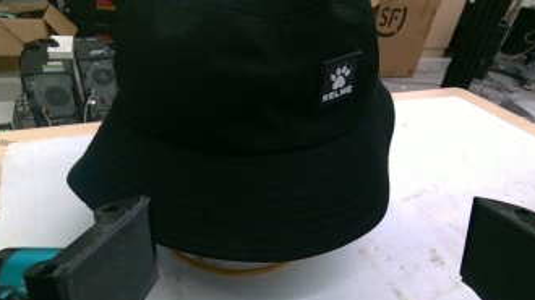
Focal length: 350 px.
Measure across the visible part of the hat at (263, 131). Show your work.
Actual span ~ 22.2 cm
Edges: (99, 131), (391, 131)
Span in the image = 391 - 99 = 292 px
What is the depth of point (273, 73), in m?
0.198
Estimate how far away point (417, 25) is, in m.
2.583
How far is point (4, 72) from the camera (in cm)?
212.4
